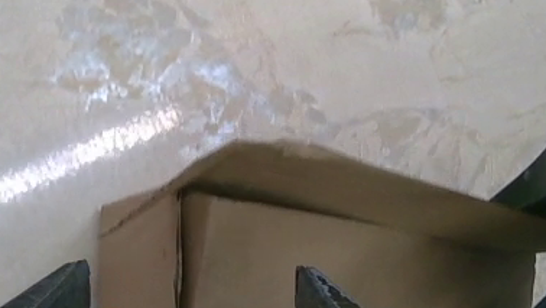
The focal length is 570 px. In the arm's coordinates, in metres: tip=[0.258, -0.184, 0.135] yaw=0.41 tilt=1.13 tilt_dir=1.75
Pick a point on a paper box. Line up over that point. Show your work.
Paper box: pixel (201, 252)
Where the gripper would land: (81, 295)
Offset right in the image ≈ 0.016 m
Offset up in the image ≈ 0.010 m
Image right, in the arm's axes = (cos(yaw), sin(yaw)) = (cos(0.41), sin(0.41)) = (0.917, 0.399)
Image up, in the arm's axes = (-sin(yaw), cos(yaw)) = (-0.399, 0.917)
Move = offset right · image right + offset up · image up = 0.016 · (0.917, 0.399) + 0.010 · (-0.399, 0.917) = (0.011, 0.016) m
New position = tip + move = (0.258, -0.184) + (0.011, 0.016) = (0.269, -0.168) m
Length of the move = √(0.011² + 0.016²) = 0.019 m
Already lined up (within 0.02 m)? 0.019 < 0.02, so yes
